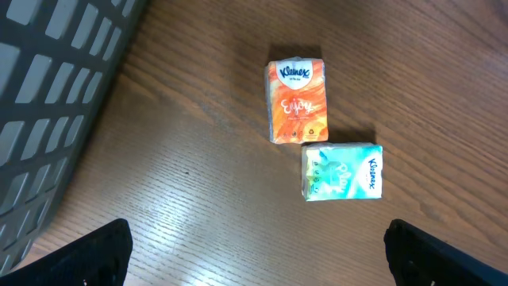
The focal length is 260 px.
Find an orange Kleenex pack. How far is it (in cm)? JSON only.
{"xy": [295, 74], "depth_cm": 22.9}
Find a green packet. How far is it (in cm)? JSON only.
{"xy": [341, 166], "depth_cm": 23.6}
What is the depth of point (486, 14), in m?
0.267
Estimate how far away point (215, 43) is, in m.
0.247
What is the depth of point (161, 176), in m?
0.256
